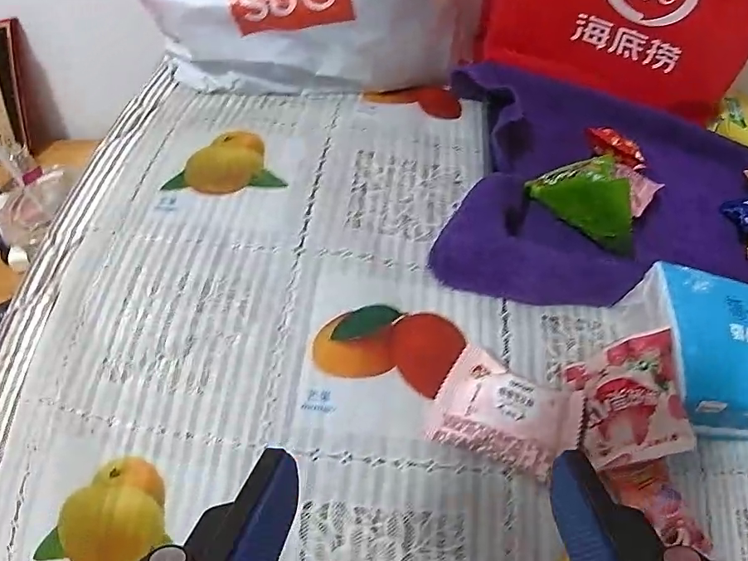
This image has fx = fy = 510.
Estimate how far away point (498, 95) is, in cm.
34.7
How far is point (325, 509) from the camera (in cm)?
22.1
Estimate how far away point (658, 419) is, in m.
0.222
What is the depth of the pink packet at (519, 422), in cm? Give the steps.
Physical span ≈ 7.5 cm
Edge pixels: (440, 387), (574, 447)
Span in pixels = sqrt((574 - 440)^2 + (447 - 387)^2) = 147 px
Depth = focal length * physical span / span in pixels = 510 * 7.5 / 147 = 26.0 cm
